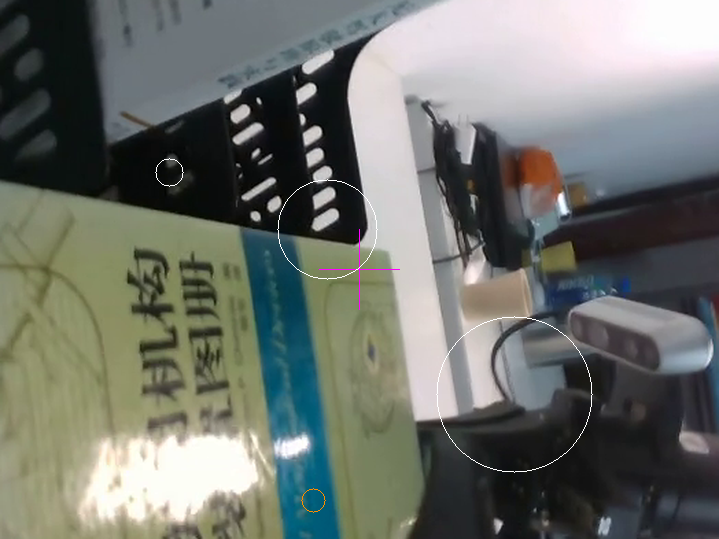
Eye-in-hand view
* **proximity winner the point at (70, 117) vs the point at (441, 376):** The point at (70, 117)
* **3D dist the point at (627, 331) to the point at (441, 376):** 68 cm
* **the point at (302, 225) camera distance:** 45 cm
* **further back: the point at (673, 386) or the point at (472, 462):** The point at (673, 386)
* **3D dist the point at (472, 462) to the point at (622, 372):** 34 cm
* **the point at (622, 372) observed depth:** 42 cm
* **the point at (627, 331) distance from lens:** 40 cm
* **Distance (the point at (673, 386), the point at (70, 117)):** 31 cm
